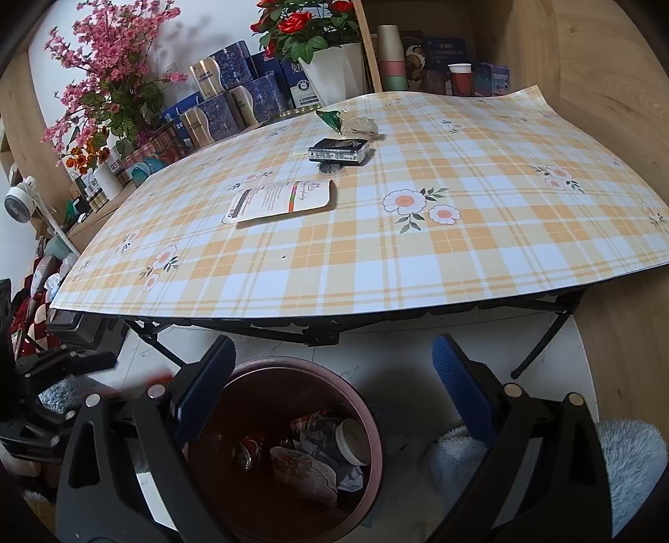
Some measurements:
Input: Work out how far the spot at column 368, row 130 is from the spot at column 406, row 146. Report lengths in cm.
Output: Measured point to point, the spot at column 368, row 130 and the spot at column 406, row 146 are 5.8 cm apart.
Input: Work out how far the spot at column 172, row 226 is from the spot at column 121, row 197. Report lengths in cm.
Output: Measured point to point, the spot at column 172, row 226 and the spot at column 121, row 197 are 95.8 cm apart.
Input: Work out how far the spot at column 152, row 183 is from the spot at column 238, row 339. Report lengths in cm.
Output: Measured point to point, the spot at column 152, row 183 and the spot at column 238, row 339 are 54.2 cm apart.
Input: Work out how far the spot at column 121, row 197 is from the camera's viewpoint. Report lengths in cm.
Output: The z-distance from the camera to the spot at column 121, row 197 is 83.8 cm.
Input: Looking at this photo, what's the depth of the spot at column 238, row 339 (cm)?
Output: The distance between the camera and the spot at column 238, row 339 comes out to 75.4 cm.
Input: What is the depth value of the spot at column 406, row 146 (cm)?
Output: From the viewpoint of this photo, the spot at column 406, row 146 is 29.5 cm away.
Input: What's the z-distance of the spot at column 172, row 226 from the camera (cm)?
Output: The depth at the spot at column 172, row 226 is 30.3 cm.
